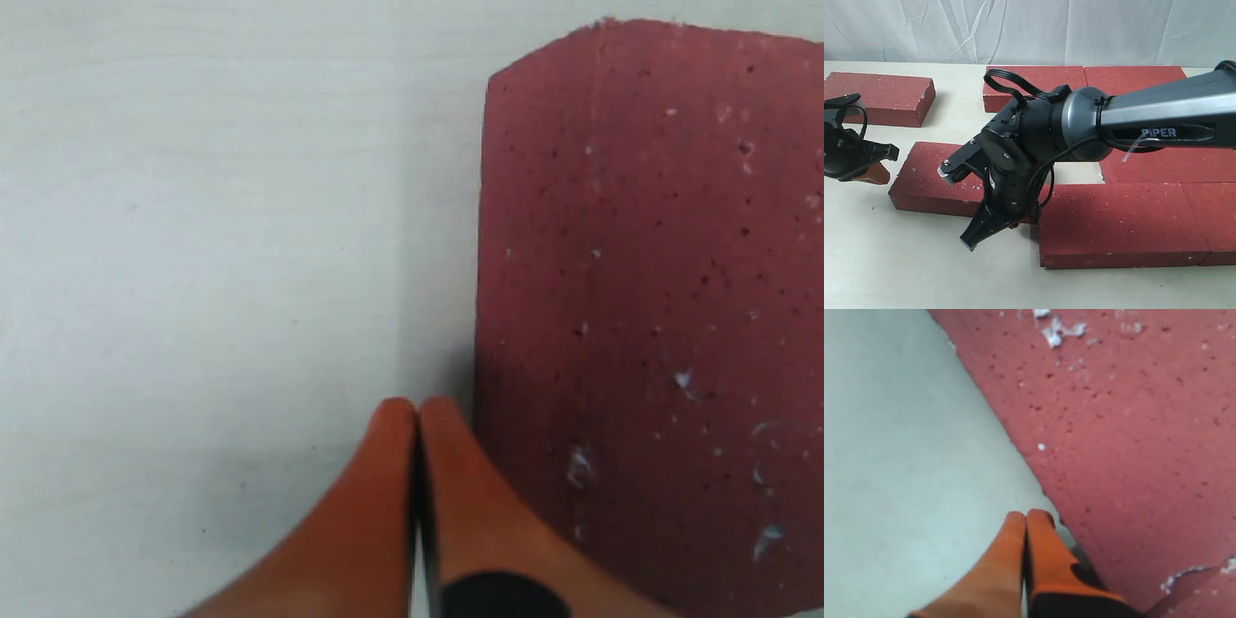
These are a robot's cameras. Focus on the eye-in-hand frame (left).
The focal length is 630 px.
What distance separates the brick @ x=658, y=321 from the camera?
10.5 cm
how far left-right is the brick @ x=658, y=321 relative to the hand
3.9 cm to the right
